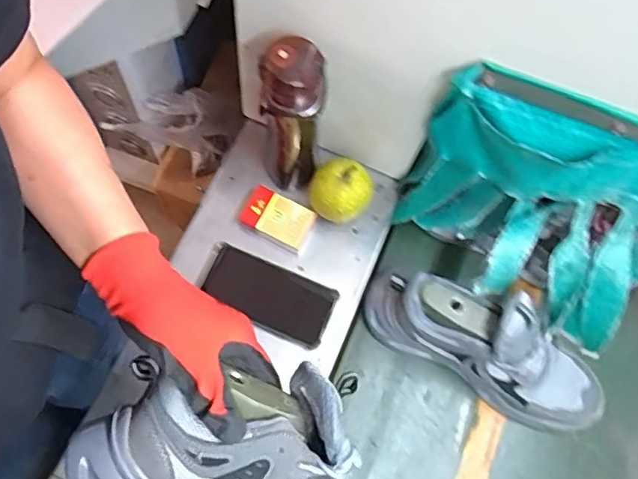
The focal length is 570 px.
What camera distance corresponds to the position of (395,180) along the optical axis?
78.1cm

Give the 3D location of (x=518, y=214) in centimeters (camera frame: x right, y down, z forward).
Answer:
(21.8, -3.0, 64.1)

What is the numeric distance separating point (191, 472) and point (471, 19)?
44.4 cm

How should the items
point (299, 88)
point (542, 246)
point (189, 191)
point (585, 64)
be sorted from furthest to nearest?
point (189, 191) > point (542, 246) > point (299, 88) > point (585, 64)

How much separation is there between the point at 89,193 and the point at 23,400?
0.18 metres

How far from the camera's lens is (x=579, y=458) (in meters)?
0.74

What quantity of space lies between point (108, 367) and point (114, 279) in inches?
12.55

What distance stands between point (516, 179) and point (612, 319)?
0.614ft

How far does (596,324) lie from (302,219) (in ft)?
1.16

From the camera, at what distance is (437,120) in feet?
1.96

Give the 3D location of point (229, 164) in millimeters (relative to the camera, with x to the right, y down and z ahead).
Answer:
(-126, -105, 774)

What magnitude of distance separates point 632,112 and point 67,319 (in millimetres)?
516

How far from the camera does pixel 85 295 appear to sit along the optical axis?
50.1cm

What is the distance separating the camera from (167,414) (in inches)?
15.80

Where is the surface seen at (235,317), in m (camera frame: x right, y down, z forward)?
(-0.064, 0.058, 0.430)

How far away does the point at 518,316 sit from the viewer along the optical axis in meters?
0.61

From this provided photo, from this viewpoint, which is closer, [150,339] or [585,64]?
[150,339]

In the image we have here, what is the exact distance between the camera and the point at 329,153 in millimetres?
782

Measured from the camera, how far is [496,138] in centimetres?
56.7

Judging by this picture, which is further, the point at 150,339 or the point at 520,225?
the point at 520,225

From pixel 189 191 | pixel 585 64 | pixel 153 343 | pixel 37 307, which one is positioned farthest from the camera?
pixel 189 191

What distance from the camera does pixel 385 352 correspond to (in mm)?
752

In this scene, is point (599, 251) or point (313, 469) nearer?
point (313, 469)
